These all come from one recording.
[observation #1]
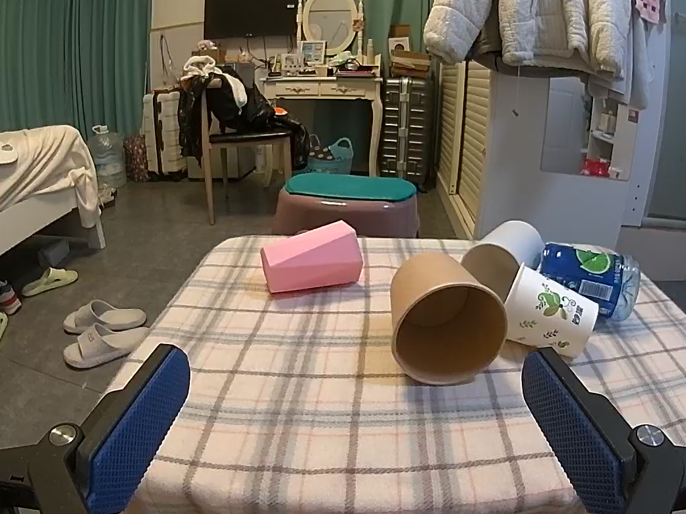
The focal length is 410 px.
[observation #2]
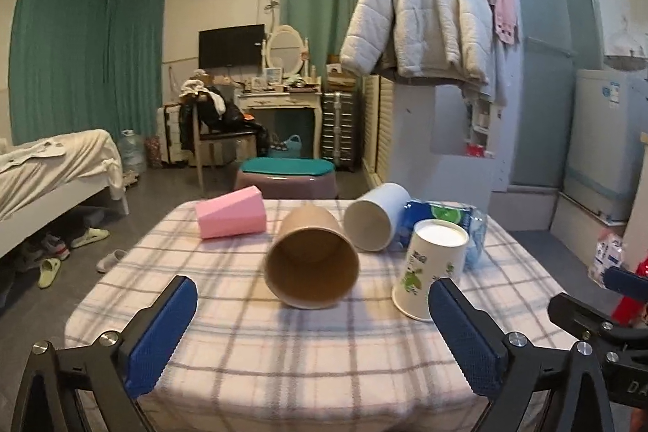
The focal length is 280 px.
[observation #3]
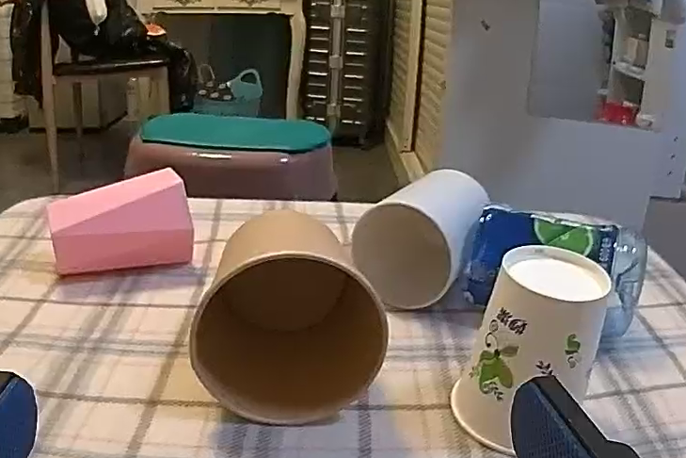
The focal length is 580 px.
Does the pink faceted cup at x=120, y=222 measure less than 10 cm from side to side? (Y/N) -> Y
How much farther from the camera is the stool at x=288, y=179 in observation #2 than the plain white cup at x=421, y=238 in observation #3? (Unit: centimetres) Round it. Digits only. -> 50
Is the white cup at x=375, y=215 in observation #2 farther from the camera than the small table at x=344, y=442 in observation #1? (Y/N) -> Y
